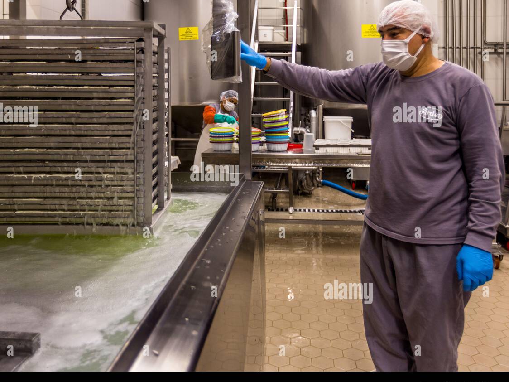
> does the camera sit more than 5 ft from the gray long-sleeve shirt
yes
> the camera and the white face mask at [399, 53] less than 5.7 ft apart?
no
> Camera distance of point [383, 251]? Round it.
9 ft
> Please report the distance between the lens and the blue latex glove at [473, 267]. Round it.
8 ft
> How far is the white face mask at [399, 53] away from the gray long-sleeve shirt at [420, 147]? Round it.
1 ft
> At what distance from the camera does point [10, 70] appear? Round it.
7 ft
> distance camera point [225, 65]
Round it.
8 ft
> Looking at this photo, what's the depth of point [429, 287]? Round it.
8 ft
